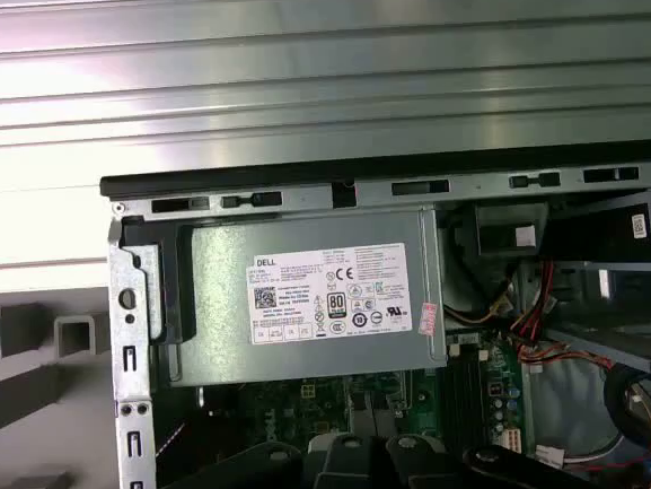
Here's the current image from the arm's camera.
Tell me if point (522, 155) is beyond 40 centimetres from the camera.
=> no
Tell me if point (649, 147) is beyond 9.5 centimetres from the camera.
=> yes
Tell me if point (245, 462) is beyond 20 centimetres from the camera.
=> no
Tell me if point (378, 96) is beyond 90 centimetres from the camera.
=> no
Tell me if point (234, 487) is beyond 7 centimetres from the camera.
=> yes
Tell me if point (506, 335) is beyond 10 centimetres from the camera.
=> yes
